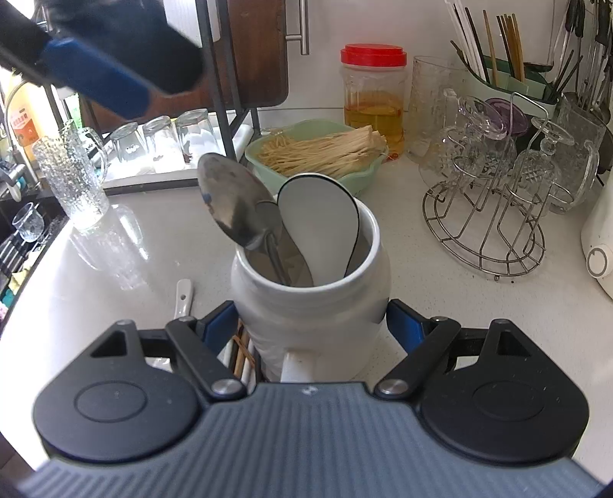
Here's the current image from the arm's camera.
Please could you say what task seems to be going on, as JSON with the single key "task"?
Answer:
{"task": "gripping or handling a white ceramic pot that holds utensils"}
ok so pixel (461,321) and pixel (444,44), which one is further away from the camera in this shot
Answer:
pixel (444,44)
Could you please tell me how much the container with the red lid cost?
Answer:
Can't tell from the photo.
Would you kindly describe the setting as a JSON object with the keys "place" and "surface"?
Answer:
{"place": "kitchen", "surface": "light-coloured countertop"}
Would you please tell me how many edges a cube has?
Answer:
A cube has 12 edges.
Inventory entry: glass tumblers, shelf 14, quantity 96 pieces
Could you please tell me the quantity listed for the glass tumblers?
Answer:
96 pieces
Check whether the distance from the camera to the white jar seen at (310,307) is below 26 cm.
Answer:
yes
